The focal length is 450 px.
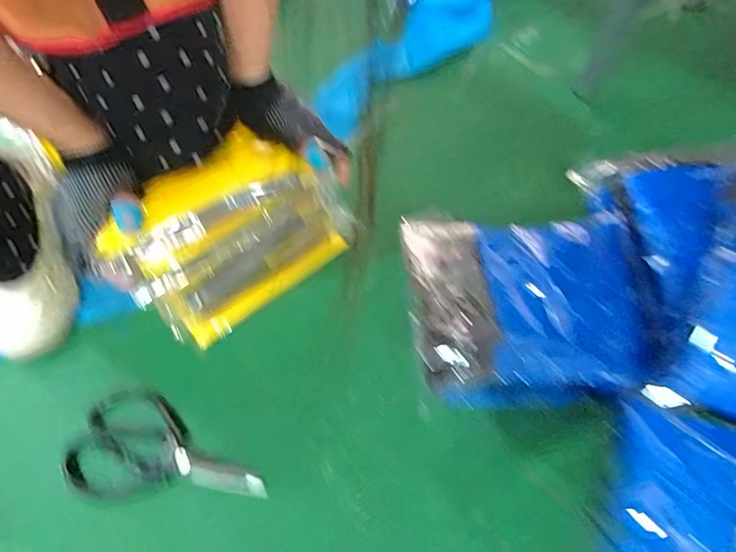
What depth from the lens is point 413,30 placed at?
0.811 m

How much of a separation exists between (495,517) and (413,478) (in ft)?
0.273

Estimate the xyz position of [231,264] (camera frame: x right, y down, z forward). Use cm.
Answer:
(-15.2, -1.3, 50.7)

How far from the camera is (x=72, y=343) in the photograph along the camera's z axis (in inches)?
20.77

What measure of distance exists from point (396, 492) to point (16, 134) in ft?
1.803

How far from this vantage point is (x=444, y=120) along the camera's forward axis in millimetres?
760

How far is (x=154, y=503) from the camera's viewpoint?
0.439 meters

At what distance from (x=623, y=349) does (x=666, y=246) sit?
0.126 m

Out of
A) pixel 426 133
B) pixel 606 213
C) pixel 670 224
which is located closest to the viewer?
pixel 670 224

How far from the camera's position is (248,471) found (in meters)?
0.446

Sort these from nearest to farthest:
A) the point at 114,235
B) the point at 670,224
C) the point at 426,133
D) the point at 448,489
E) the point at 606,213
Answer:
the point at 114,235
the point at 448,489
the point at 670,224
the point at 606,213
the point at 426,133

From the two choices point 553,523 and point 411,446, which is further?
point 411,446

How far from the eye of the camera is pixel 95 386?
502 millimetres

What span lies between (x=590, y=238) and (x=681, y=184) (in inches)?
4.37

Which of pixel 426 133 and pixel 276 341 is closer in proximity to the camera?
pixel 276 341

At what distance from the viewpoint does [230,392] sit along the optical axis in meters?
0.502

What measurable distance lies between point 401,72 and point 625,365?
0.613 m

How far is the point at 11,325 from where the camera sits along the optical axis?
0.507 metres

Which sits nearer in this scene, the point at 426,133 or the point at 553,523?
the point at 553,523

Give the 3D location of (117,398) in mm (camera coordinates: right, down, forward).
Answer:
(-267, 131, 494)

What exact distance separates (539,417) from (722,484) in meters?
0.150

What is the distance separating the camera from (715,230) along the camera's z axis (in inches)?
17.28

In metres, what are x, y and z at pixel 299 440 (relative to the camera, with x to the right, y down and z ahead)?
(-0.069, 0.170, 0.466)
